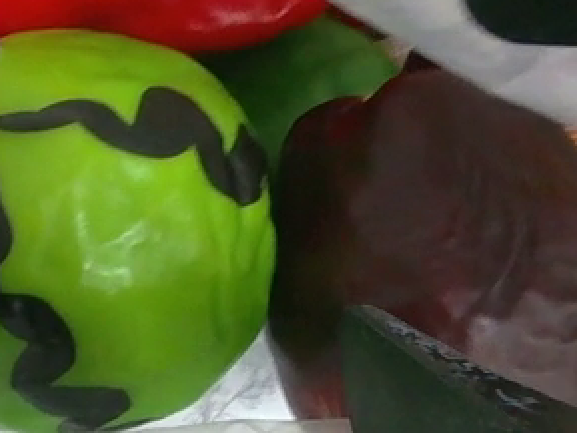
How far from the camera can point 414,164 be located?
16.2 cm

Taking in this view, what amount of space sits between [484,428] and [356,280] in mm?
60

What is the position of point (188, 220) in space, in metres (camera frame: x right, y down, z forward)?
(-0.016, 0.001, 0.138)

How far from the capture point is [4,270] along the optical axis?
0.128 m

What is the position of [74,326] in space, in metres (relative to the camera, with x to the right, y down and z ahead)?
(-0.033, 0.017, 0.131)

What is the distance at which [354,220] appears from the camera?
16.0 centimetres

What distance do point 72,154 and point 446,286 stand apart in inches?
2.64

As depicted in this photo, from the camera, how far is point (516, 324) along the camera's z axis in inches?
6.08

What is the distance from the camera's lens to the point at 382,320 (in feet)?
0.456

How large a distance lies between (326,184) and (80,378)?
2.35 inches

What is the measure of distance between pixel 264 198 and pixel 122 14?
0.044 meters

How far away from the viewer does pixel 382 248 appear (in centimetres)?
15.7

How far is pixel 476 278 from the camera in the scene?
6.09 inches

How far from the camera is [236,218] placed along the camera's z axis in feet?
0.482

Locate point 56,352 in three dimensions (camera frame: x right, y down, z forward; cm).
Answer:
(-3.7, 2.2, 13.2)

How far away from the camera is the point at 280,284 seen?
0.555ft

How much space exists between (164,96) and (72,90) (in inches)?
0.63

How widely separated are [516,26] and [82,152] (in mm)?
69
